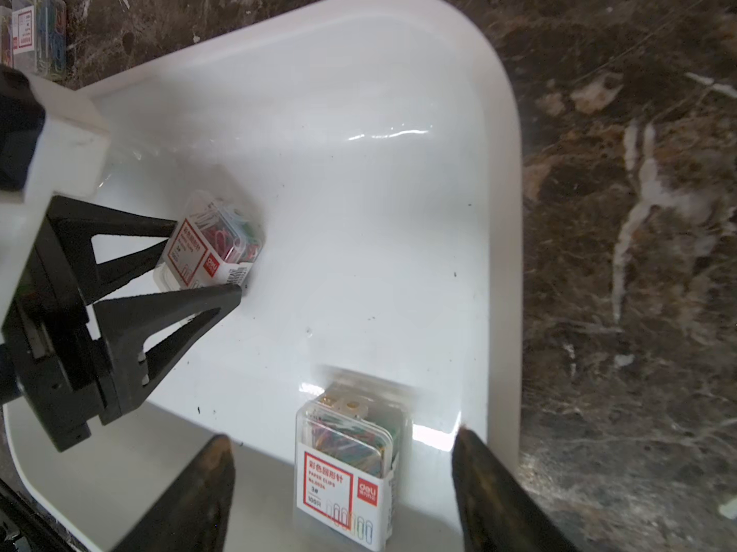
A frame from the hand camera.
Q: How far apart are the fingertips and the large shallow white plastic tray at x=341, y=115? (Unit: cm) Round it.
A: 14 cm
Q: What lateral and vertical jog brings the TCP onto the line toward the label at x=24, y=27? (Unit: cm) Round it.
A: left 30 cm, up 12 cm
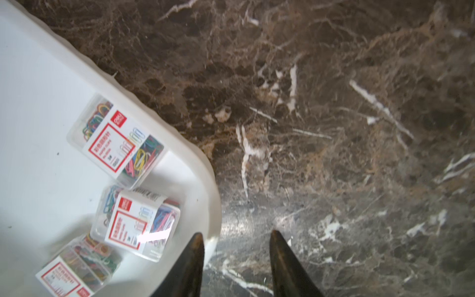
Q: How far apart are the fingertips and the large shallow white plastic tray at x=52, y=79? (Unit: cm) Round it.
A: 21 cm
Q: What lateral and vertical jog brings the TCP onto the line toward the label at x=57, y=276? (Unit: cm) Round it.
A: left 17 cm, down 9 cm
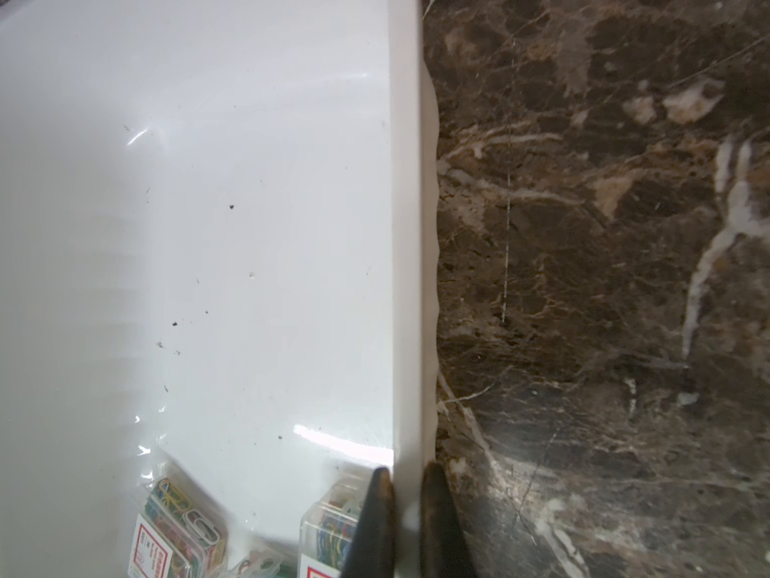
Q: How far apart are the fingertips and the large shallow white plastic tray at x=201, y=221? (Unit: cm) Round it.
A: 16 cm
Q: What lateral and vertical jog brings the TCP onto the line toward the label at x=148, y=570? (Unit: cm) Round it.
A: left 15 cm, down 12 cm
